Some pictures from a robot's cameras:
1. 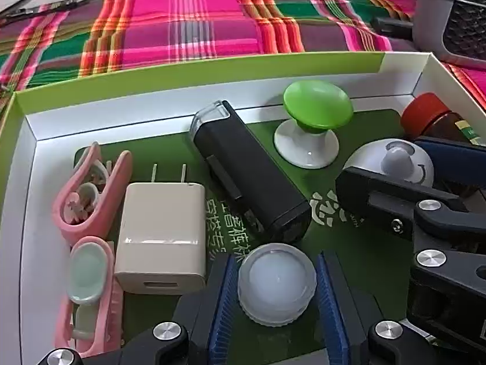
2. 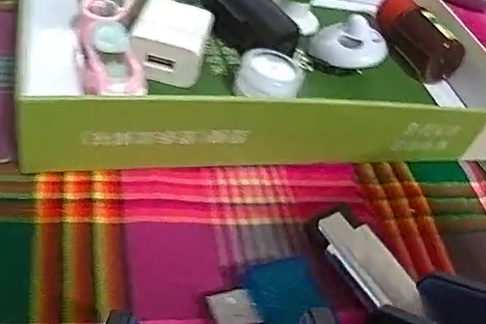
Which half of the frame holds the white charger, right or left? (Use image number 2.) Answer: left
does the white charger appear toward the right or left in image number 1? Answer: left
